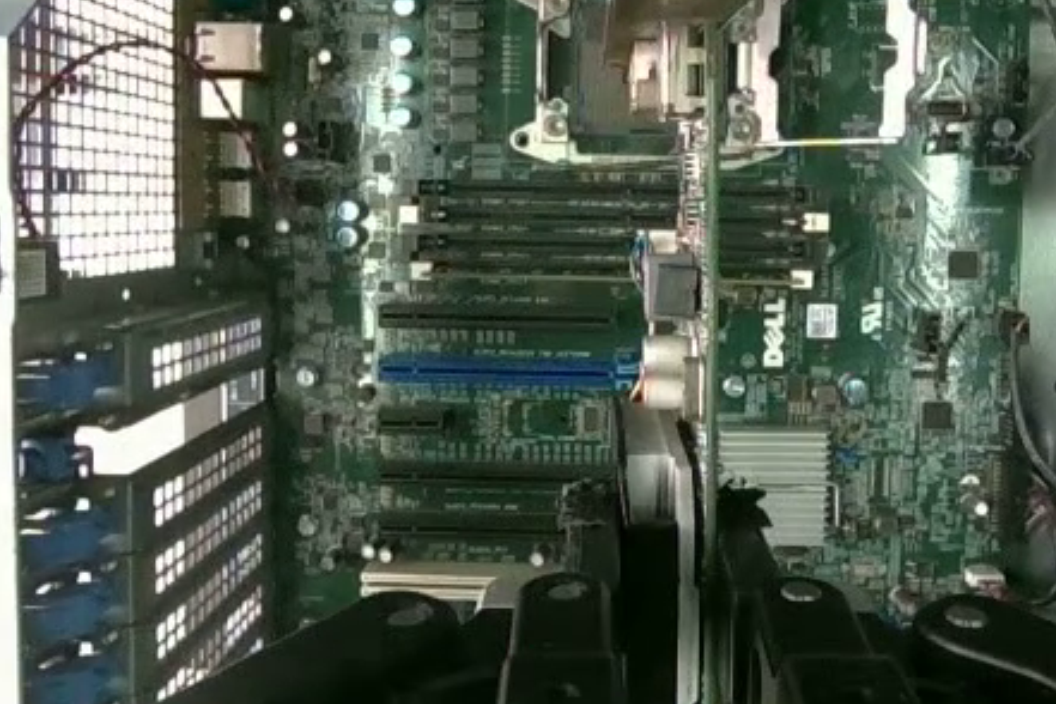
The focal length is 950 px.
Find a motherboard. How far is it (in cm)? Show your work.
Pixel: (463, 223)
Endpoints: (223, 223), (1018, 223)
Apparent size = 1018 - 223 = 795 px
Real size: about 30.1 cm
Depth = focal length * real size / apparent size = 950 * 30.1 / 795 = 36.0 cm
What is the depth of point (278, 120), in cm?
36.1
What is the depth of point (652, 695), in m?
0.132
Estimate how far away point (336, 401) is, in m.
0.367
